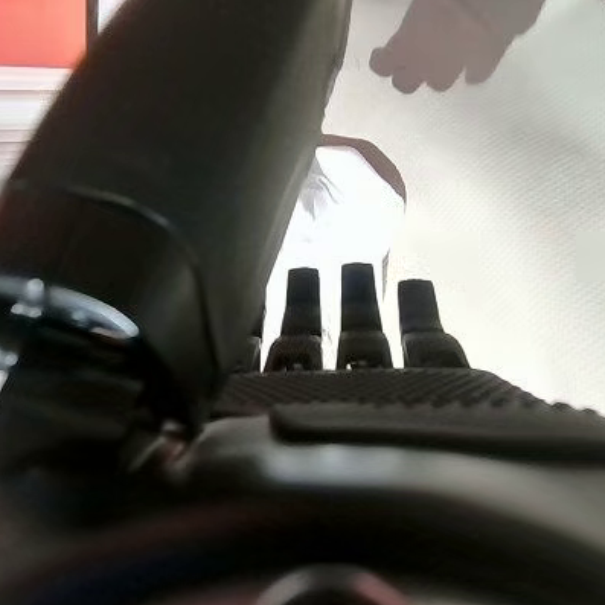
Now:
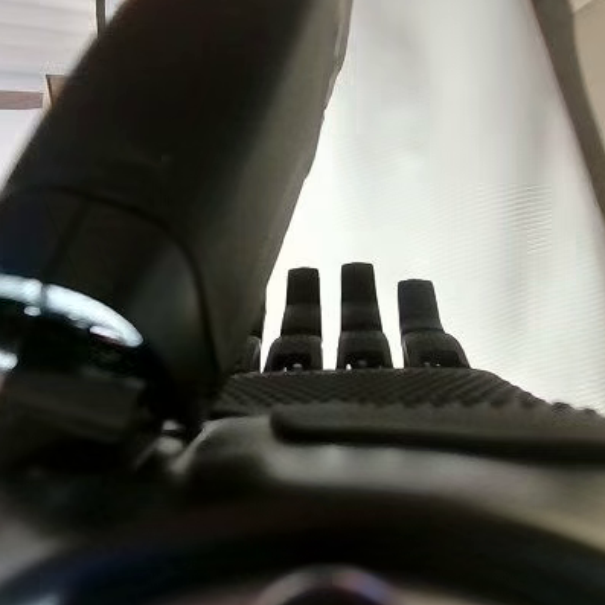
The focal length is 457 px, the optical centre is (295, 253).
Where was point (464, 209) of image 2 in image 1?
out of view
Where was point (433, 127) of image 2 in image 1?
out of view
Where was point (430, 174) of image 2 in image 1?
out of view
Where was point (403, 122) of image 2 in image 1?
out of view
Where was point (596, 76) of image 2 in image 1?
out of view
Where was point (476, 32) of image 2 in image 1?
out of view
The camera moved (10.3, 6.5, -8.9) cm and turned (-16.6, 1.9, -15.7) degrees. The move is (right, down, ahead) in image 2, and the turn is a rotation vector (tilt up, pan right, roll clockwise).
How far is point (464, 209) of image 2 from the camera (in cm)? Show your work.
In image 1: out of view, so can't triangulate
Depth ≈ 34.3 cm
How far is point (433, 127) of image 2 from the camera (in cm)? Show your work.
In image 1: out of view, so can't triangulate
Depth ≈ 36.1 cm
